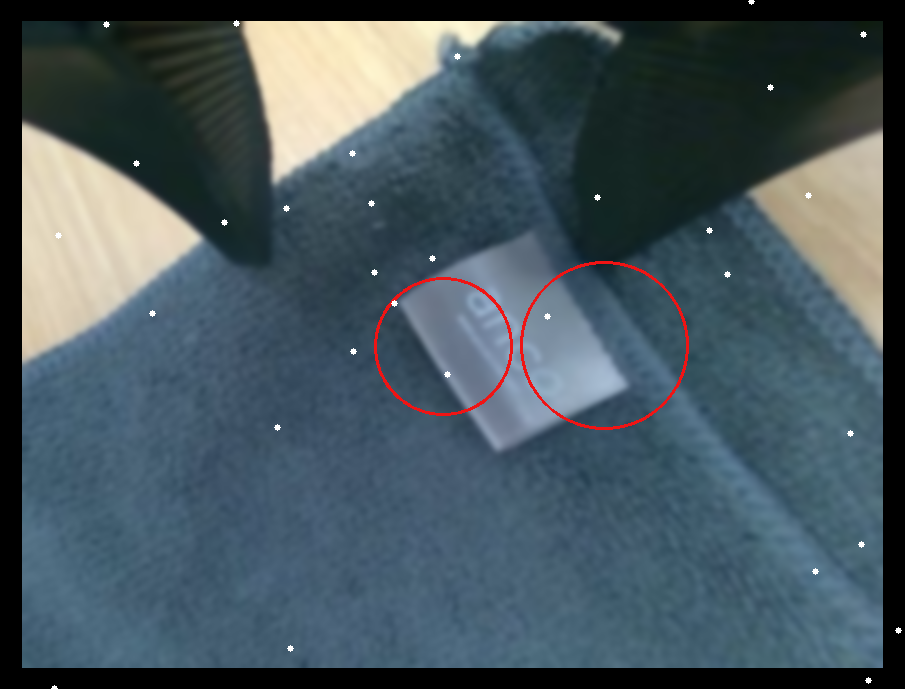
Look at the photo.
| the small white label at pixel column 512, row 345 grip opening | 0.8 inches |
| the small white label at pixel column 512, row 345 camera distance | 3.7 inches |
